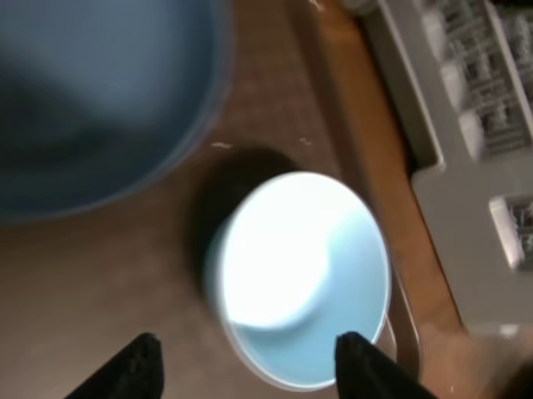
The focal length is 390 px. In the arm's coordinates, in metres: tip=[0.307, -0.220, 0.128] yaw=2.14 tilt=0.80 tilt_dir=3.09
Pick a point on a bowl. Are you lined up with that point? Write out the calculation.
Bowl: pixel (299, 275)
Where the gripper would land if it went straight down: (115, 311)
Offset right in the picture ~ 0.119 m
Offset up in the picture ~ 0.021 m
Picture right, in the arm's axes = (cos(yaw), sin(yaw)) = (cos(2.14), sin(2.14)) = (-0.539, 0.842)
Picture up, in the arm's axes = (-sin(yaw), cos(yaw)) = (-0.842, -0.539)
Move = offset right * picture right + offset up * picture up = 0.119 * (-0.539, 0.842) + 0.021 * (-0.842, -0.539) = (-0.082, 0.089) m
Goal = tip + move = (0.307, -0.220) + (-0.082, 0.089) = (0.225, -0.131) m
Distance to move = sqrt((-0.082)**2 + 0.089**2) = 0.121 m
Lined up (within 0.02 m)? 0.121 >= 0.02, so no
